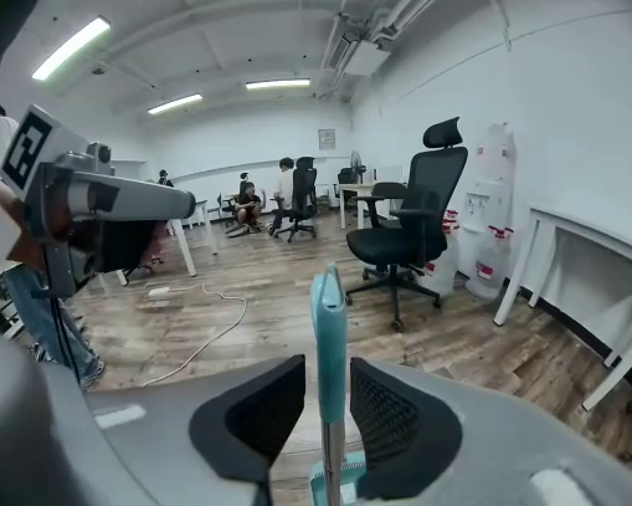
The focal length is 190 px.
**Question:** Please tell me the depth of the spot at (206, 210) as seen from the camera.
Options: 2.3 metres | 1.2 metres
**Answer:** 2.3 metres

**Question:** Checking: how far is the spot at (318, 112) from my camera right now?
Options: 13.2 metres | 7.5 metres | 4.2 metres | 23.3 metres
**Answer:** 4.2 metres

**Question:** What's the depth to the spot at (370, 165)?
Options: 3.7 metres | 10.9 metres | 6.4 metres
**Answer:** 3.7 metres

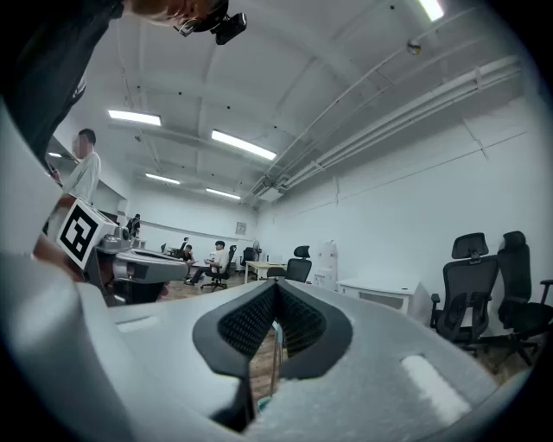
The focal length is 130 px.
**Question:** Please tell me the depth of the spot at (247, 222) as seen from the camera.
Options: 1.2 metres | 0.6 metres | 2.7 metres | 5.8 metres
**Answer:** 5.8 metres

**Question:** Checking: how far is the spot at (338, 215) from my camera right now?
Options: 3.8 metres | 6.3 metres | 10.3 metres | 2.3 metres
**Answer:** 2.3 metres

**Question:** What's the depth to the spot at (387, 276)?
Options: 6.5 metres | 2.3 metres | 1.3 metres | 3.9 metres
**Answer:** 1.3 metres

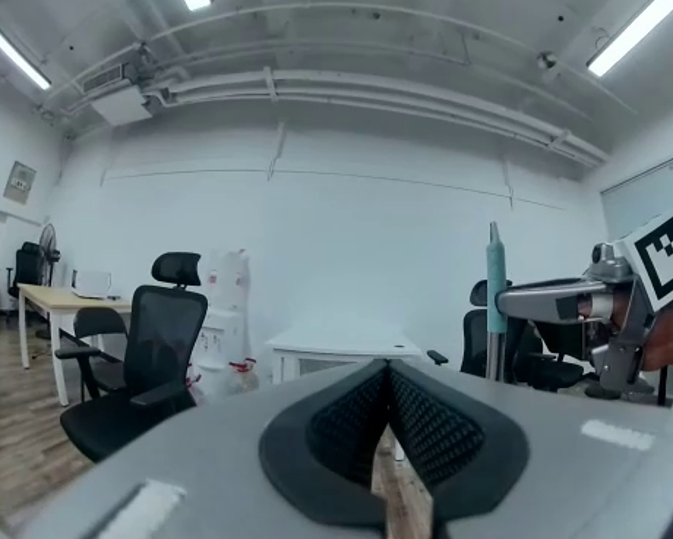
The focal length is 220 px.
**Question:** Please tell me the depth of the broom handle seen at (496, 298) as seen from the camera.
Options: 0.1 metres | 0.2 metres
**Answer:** 0.2 metres

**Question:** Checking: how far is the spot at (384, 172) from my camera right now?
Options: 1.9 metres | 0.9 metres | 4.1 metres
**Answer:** 1.9 metres

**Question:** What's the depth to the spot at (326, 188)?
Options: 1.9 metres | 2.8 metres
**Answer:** 1.9 metres

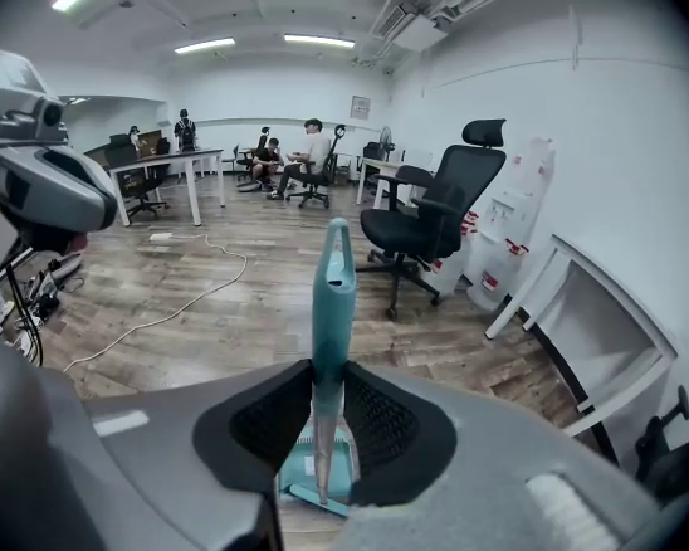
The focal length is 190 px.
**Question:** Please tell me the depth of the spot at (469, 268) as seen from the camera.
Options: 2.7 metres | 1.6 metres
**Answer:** 1.6 metres

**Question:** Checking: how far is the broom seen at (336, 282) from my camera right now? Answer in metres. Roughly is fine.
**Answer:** 0.1 metres.

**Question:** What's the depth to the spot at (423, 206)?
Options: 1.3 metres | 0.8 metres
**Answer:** 0.8 metres

